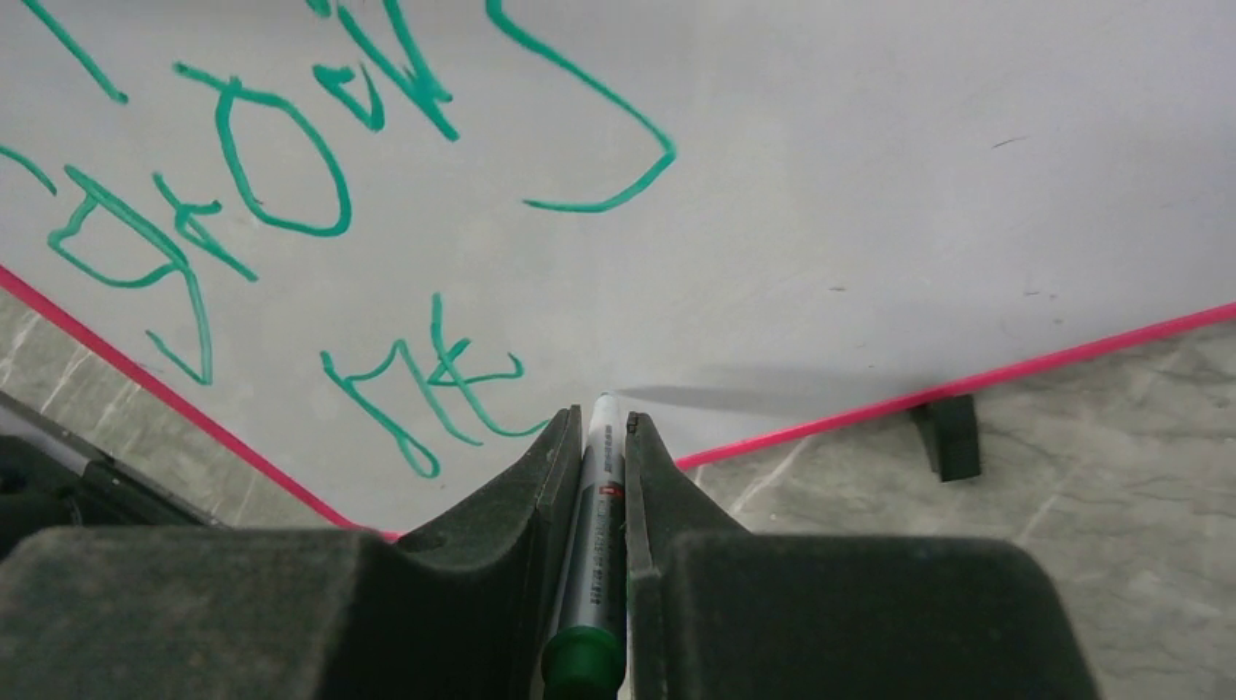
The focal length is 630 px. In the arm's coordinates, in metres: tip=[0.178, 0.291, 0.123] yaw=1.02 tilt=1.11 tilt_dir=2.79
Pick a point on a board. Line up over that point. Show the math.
Board: pixel (397, 219)
Spot straight below the gripper: (697, 444)
Error right in the image ≈ -0.053 m
Error up in the image ≈ 0.053 m
Image right, in the arm's axes = (cos(yaw), sin(yaw)) = (cos(1.02), sin(1.02)) = (0.523, 0.852)
Image up, in the arm's axes = (-sin(yaw), cos(yaw)) = (-0.852, 0.523)
Move = error right * image right + error up * image up = -0.053 * (0.523, 0.852) + 0.053 * (-0.852, 0.523) = (-0.073, -0.017) m
Goal = tip + move = (0.178, 0.291) + (-0.073, -0.017) = (0.105, 0.274) m
Length of the move = sqrt((-0.073)^2 + (-0.017)^2) = 0.075 m
Lined up before the move (within 0.02 m)? 0.075 >= 0.02, so no
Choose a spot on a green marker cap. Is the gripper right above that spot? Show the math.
Green marker cap: pixel (585, 655)
Spot straight below the gripper: (697, 444)
Error right in the image ≈ 0.025 m (measured parallel to the ground, though from here the point appears left of the landing spot)
Error up in the image ≈ -0.033 m
Image right, in the arm's axes = (cos(yaw), sin(yaw)) = (cos(1.02), sin(1.02)) = (0.523, 0.852)
Image up, in the arm's axes = (-sin(yaw), cos(yaw)) = (-0.852, 0.523)
Move = error right * image right + error up * image up = 0.025 * (0.523, 0.852) + (-0.033) * (-0.852, 0.523) = (0.041, 0.004) m
Goal = tip + move = (0.178, 0.291) + (0.041, 0.004) = (0.219, 0.295) m
Length of the move = sqrt(0.041^2 + 0.004^2) = 0.041 m
Lined up (within 0.02 m)? 0.041 >= 0.02, so no
